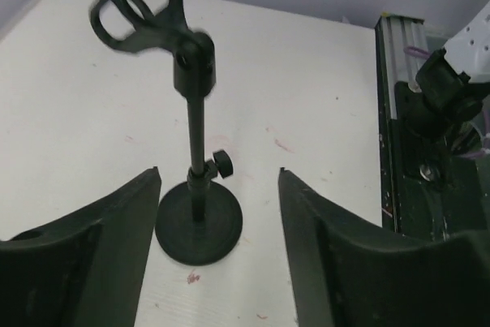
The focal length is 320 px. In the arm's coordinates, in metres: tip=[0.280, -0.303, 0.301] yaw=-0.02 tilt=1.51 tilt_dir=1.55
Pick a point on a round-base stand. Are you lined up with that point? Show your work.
Round-base stand: at (193, 243)
Where the gripper would land if lowered straight down: (219, 294)
Offset right in the image ≈ -0.033 m
Offset up in the image ≈ 0.055 m
Image right, in the arm's axes = (cos(yaw), sin(yaw)) = (cos(-0.02), sin(-0.02)) = (1.000, -0.020)
Image up, in the arm's axes = (-sin(yaw), cos(yaw)) = (0.020, 1.000)
Move = offset right * image right + offset up * image up = -0.033 * (1.000, -0.020) + 0.055 * (0.020, 1.000) = (-0.032, 0.056) m
Goal = tip + move = (0.280, -0.303) + (-0.032, 0.056) = (0.248, -0.247) m
Length of the move = sqrt((-0.032)^2 + 0.056^2) = 0.064 m
Lined up (within 0.02 m)? 0.064 >= 0.02, so no
